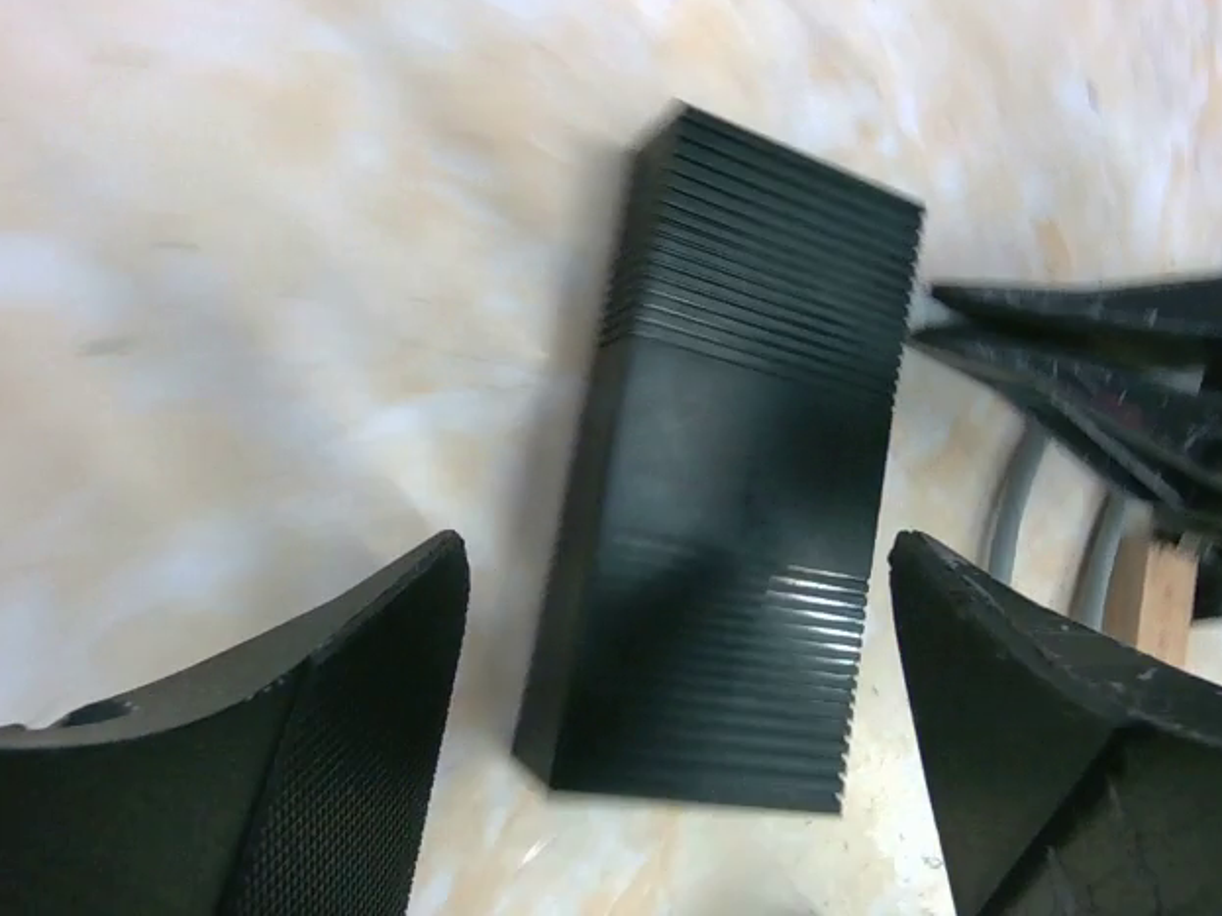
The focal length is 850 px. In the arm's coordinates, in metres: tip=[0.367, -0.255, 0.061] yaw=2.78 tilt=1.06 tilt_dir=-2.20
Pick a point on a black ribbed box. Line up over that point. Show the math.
Black ribbed box: at (693, 675)
Spot straight below the gripper: (639, 555)
Offset right in the image ≈ 0.013 m
Offset up in the image ≈ -0.024 m
Image right, in the arm's axes = (cos(yaw), sin(yaw)) = (cos(2.78), sin(2.78)) = (-0.935, 0.354)
Image up, in the arm's axes = (-sin(yaw), cos(yaw)) = (-0.354, -0.935)
Move = offset right * image right + offset up * image up = 0.013 * (-0.935, 0.354) + (-0.024) * (-0.354, -0.935) = (-0.004, 0.027) m
New position = tip + move = (0.367, -0.255) + (-0.004, 0.027) = (0.363, -0.228) m
Distance to move = sqrt((-0.004)^2 + 0.027^2) = 0.027 m
Already lined up (within 0.02 m)? 0.027 >= 0.02, so no
